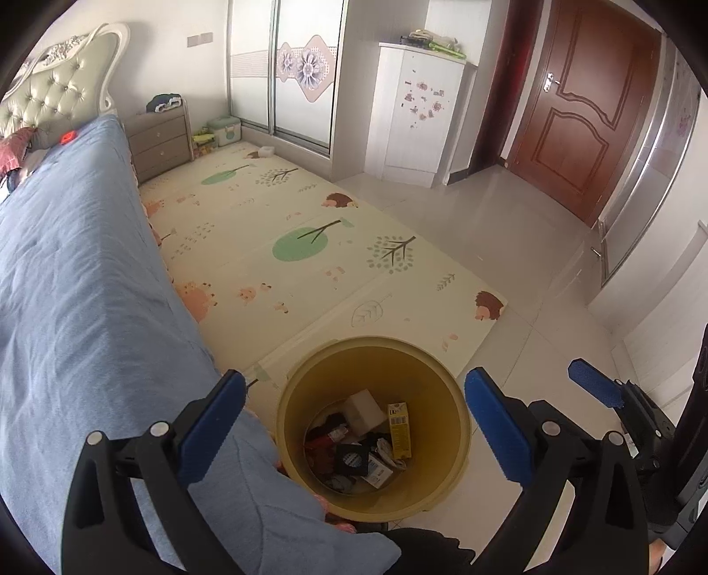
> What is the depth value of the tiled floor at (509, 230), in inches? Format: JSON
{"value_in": 48.1}
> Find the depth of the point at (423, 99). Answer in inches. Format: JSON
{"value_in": 38.3}
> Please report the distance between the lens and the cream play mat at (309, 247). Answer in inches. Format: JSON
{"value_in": 36.6}
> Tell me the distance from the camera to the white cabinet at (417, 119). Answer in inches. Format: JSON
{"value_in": 41.5}
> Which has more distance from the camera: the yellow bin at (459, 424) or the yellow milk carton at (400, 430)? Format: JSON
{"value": "yellow milk carton"}
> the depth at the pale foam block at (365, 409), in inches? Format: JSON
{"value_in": 20.7}
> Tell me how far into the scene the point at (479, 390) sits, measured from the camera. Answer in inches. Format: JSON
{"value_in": 3.8}
